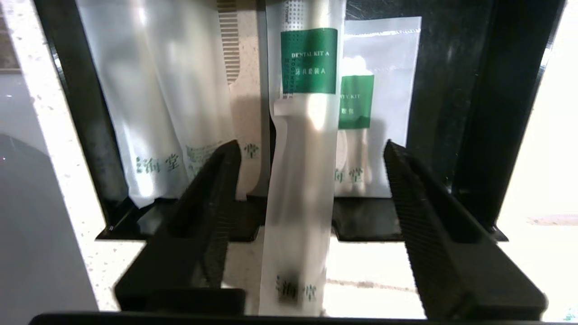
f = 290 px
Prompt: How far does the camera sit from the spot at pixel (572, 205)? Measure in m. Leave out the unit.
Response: 0.198

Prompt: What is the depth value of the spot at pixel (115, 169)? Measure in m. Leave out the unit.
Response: 0.161

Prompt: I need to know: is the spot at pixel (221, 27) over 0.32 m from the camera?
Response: no

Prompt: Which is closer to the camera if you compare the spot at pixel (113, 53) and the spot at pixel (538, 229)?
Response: spot at pixel (113, 53)

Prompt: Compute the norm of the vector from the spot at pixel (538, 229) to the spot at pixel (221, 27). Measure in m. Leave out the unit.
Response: 0.242

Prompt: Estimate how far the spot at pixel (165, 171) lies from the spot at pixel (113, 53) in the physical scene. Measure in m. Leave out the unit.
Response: 0.066

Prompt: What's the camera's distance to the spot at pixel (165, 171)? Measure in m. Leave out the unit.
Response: 0.168

